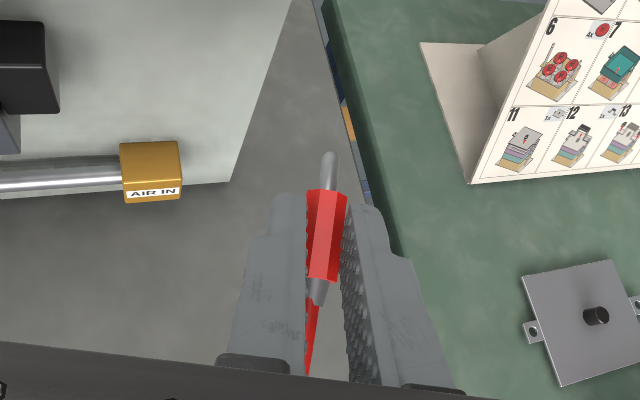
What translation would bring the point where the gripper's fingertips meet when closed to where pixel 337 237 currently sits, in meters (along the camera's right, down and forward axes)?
(0.005, 0.004, -0.003)

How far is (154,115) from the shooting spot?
30.7cm

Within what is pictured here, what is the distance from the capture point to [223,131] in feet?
1.136

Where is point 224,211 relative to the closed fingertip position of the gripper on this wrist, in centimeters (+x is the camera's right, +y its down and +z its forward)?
(-8.7, 0.2, 27.1)

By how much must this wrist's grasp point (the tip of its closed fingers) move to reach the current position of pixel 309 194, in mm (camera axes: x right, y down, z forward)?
(-4, -10, 0)

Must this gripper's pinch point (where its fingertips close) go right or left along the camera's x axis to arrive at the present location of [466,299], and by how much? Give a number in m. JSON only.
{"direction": "right", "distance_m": 0.145}

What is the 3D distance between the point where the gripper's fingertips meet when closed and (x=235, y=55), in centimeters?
15.5

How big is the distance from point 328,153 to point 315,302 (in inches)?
1.94

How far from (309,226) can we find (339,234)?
10 millimetres

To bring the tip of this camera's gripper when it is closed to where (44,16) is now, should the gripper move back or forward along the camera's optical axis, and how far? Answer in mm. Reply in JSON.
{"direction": "forward", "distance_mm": 61}

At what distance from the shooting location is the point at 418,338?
3.73 inches

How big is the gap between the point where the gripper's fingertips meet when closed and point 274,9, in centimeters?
14.0

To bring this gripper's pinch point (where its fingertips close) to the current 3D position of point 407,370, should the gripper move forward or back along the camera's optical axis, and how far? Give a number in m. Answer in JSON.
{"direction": "back", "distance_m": 0.067}

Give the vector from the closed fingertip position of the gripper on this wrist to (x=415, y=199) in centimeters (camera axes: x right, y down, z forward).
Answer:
(9.9, -0.9, 34.1)

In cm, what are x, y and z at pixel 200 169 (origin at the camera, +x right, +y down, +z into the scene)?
(-10.1, -2.6, 39.8)

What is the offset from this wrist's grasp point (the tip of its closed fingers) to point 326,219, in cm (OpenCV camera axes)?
(0.1, -0.2, -0.5)

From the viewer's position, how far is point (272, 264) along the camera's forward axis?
10.9 centimetres

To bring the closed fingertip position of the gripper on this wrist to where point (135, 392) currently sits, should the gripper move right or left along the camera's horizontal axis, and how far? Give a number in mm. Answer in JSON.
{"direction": "left", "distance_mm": 23}

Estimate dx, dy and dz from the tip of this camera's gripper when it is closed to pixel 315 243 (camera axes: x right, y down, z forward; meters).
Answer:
(-0.002, 0.005, -0.007)
